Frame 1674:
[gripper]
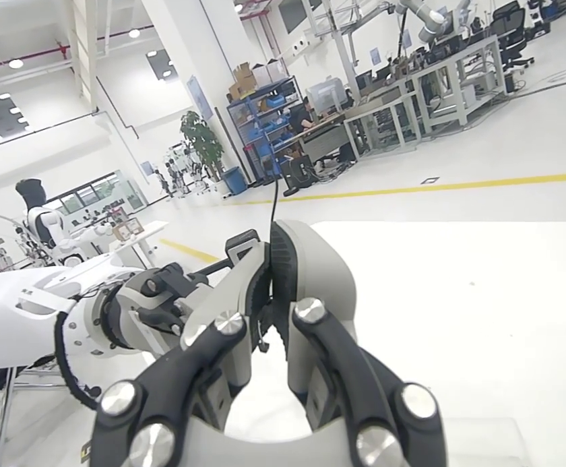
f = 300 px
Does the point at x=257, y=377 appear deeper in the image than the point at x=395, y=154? no
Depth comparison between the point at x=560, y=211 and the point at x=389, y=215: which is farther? the point at x=389, y=215
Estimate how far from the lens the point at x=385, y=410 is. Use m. ~0.06 m
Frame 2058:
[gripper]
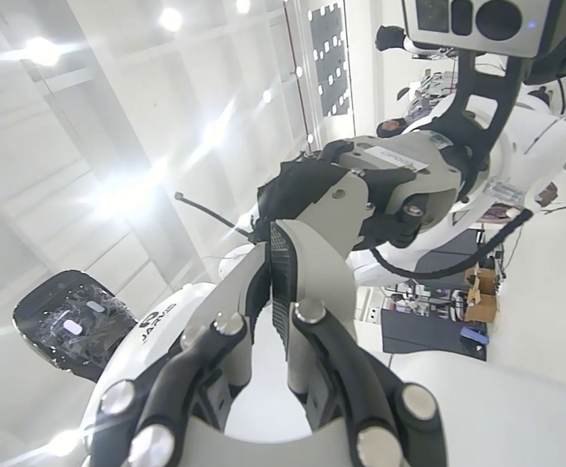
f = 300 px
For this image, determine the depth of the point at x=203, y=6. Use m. ~4.97 m
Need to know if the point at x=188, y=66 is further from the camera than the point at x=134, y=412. yes
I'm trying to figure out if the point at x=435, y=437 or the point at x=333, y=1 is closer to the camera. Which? the point at x=435, y=437
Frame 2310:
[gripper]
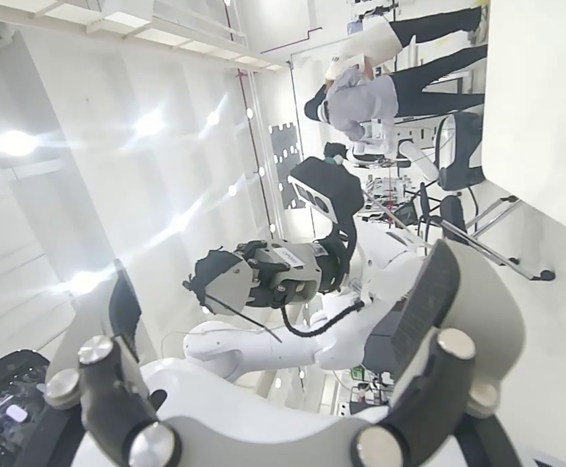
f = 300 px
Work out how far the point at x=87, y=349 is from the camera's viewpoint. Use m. ~0.08 m
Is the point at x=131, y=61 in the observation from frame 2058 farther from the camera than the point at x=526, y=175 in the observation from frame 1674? yes
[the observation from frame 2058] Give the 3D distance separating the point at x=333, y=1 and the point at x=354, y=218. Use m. ~7.90 m
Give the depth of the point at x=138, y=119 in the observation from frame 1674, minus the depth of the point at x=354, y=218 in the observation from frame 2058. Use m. 6.04 m
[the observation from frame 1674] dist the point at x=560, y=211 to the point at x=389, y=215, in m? ~0.98 m
